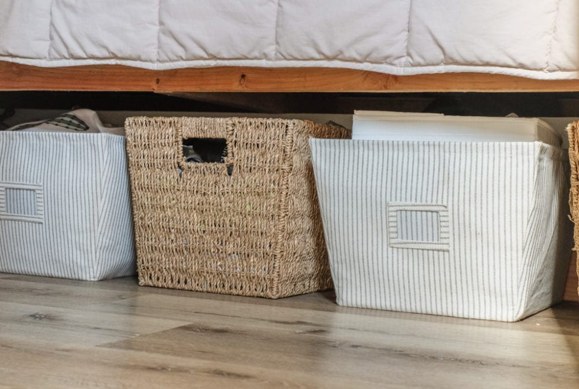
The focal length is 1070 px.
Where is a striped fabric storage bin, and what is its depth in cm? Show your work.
Location: (444, 225)
Opposite edges: (322, 208), (570, 241)
Span in pixels = √((570 − 322)² + (241 − 208)²) = 250 px
Physical span ≈ 35.7 cm
Distance = focal length × physical span ÷ span in pixels = 1070 × 35.7 ÷ 250 = 152.8 cm
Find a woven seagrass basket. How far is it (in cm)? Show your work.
Location: (227, 206)
Opposite edges: (128, 166), (325, 244)
Span in pixels = √((325 − 128)² + (244 − 166)²) = 212 px
Physical span ≈ 32.8 cm
Distance = focal length × physical span ÷ span in pixels = 1070 × 32.8 ÷ 212 = 165.5 cm
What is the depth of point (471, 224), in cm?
149.7
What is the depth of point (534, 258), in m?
1.511
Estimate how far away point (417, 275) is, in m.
1.533
